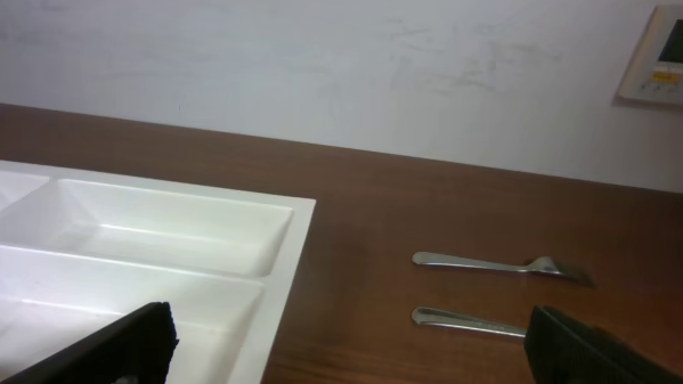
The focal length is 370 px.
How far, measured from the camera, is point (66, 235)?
0.371m

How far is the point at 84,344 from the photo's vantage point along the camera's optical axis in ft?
0.230

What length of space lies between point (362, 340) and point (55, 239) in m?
0.312

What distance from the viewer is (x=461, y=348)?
0.970ft

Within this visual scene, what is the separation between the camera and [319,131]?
2.041 feet

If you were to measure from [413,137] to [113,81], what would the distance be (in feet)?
1.675

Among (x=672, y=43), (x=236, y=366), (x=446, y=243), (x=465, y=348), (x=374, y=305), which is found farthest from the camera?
(x=672, y=43)

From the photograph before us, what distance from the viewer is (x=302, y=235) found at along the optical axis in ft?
1.063

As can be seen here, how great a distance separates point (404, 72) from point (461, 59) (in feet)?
0.278

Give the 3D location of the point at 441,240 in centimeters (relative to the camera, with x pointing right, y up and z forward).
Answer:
(11.4, -5.5, 41.7)

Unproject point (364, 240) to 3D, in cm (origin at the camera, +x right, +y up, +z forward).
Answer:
(2.5, -5.3, 40.5)

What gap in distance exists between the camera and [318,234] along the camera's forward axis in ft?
1.346

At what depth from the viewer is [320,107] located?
60.2 cm

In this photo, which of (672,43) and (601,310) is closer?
(601,310)

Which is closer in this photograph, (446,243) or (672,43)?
(446,243)

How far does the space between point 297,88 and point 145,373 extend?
0.548 metres

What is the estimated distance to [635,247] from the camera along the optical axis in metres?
0.440

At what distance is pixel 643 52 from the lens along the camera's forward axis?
1.596ft

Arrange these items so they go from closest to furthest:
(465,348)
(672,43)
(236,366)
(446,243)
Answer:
(236,366) < (465,348) < (446,243) < (672,43)

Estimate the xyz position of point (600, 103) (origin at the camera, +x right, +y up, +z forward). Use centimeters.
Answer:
(38.6, 13.3, 54.0)

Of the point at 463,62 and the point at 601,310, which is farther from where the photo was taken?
the point at 463,62

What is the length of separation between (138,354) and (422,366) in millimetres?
243

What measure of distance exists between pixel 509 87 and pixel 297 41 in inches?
12.90
